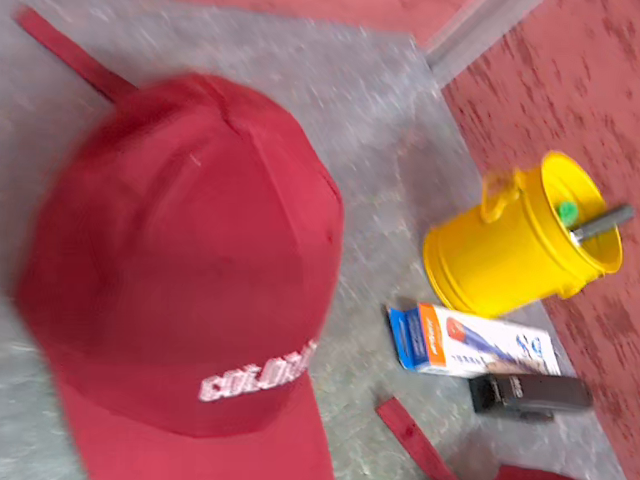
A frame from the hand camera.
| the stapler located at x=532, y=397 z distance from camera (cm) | 48.0 |
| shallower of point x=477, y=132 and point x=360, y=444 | point x=360, y=444 |
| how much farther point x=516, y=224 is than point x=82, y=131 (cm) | 12.0 |
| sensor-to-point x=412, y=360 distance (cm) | 45.6 |
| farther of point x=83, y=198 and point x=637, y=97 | point x=637, y=97 |
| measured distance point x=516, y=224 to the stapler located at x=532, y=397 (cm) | 13.1 |
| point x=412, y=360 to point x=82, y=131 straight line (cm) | 29.2 |
